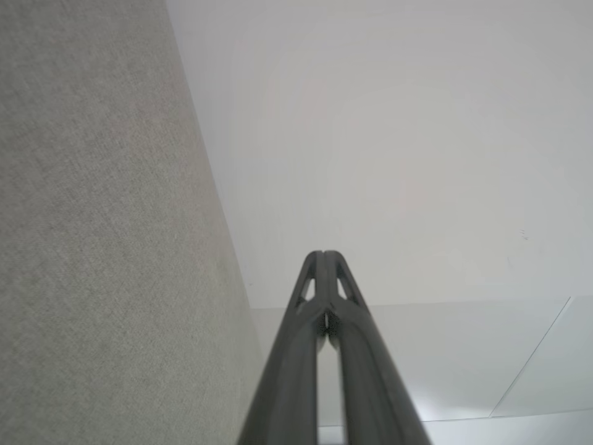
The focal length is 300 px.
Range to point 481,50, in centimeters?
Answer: I'd estimate 39.6 centimeters.
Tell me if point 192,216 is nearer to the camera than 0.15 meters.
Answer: no
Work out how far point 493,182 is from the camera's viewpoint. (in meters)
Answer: Somewhere near 0.525 meters.
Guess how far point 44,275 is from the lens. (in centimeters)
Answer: I'd estimate 16.2 centimeters.
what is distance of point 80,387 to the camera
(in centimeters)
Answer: Close to 18.4 centimeters.
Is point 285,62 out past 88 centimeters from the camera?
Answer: no
